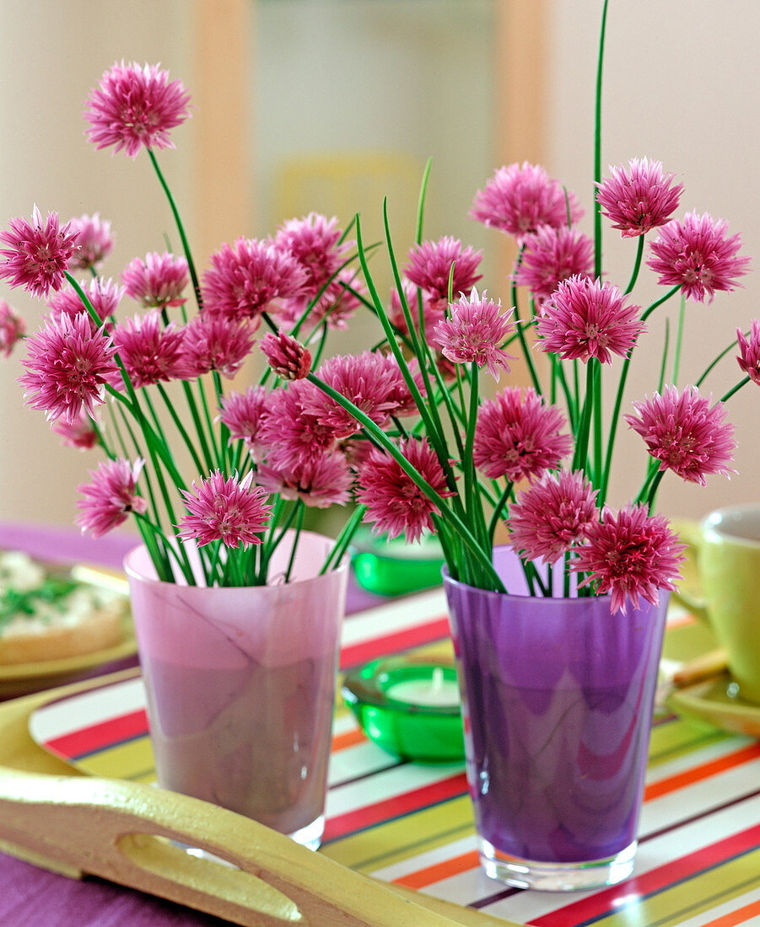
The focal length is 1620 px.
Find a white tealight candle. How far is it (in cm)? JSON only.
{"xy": [427, 691], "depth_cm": 73.8}
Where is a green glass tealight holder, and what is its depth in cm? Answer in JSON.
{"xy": [408, 707], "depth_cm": 70.2}
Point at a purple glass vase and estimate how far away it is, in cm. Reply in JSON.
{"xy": [555, 729], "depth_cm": 57.9}
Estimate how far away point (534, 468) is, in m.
0.549
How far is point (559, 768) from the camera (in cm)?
58.2
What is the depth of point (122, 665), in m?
0.834
